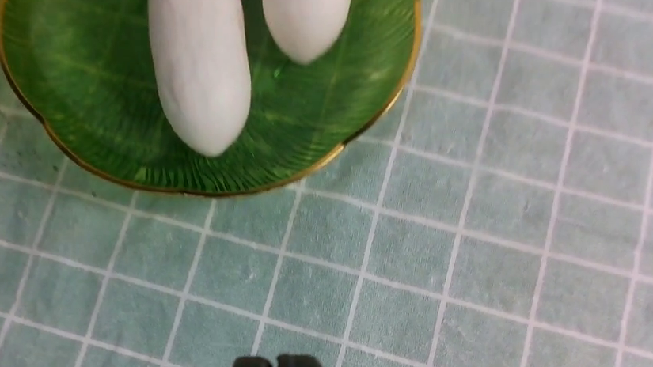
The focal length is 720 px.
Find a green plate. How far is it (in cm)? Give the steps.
Pixel: (72, 27)
Edge pixels: (1, 60), (414, 60)
Size in pixels = 414 − 1 = 413 px
Real size ≈ 23.8 cm
Distance = focal length × real size / size in pixels = 720 × 23.8 / 413 = 41.5 cm
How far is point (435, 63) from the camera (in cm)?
44.4
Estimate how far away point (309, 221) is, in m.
0.42
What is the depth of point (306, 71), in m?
0.45
